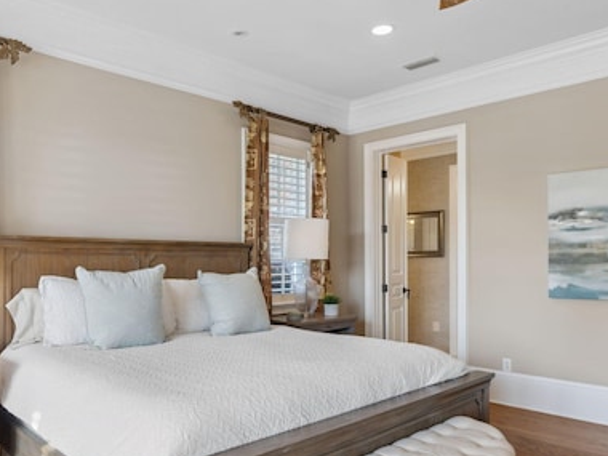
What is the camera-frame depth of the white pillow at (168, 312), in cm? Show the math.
Edges: (166, 281), (170, 337)
True size parallel to the image plane ~ 37.6 cm
Size in pixels = sqrt((170 - 166)**2 + (337 - 281)**2) = 56 px
Focal length ~ 520 px
Depth = focal length * true size / size in pixels = 520 * 37.6 / 56 = 349.1 cm
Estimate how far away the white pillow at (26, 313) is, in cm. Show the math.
Edges: (22, 288), (28, 344)
True size parallel to the image plane ~ 33.9 cm
Size in pixels = sqrt((28 - 22)**2 + (344 - 288)**2) = 56 px
Depth = focal length * true size / size in pixels = 520 * 33.9 / 56 = 314.8 cm
